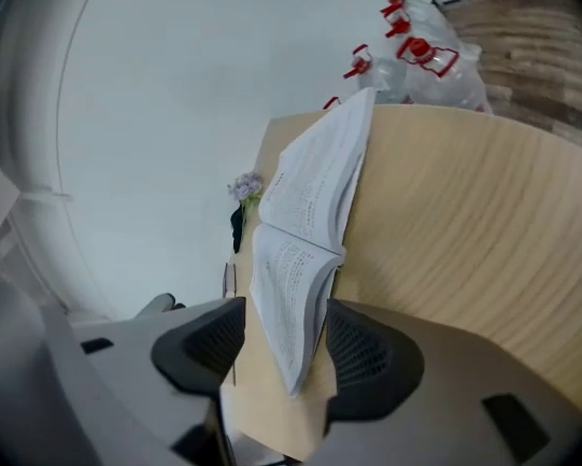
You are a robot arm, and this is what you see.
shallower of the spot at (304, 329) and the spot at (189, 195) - The spot at (304, 329).
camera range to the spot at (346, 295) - 0.13 meters.
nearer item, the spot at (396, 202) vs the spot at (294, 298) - The spot at (396, 202).
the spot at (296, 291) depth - 0.16 meters.
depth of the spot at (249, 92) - 0.59 meters.
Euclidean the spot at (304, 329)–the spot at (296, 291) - 0.04 meters.
